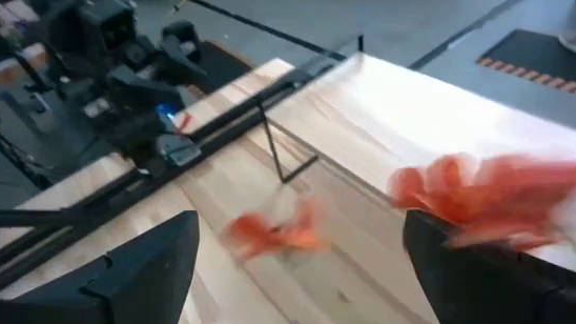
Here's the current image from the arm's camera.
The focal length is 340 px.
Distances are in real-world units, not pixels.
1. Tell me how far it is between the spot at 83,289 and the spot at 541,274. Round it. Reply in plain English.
About 8 cm, straight-line.
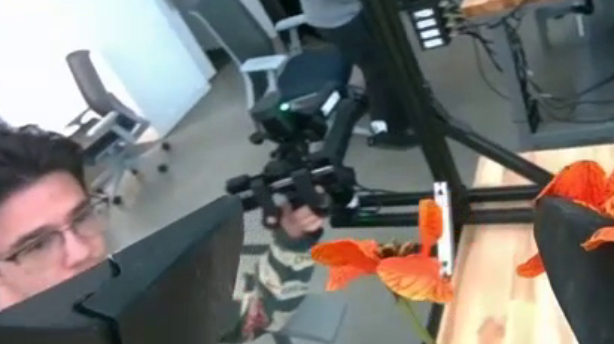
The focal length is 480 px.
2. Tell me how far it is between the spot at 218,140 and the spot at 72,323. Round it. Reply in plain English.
About 381 cm, straight-line.
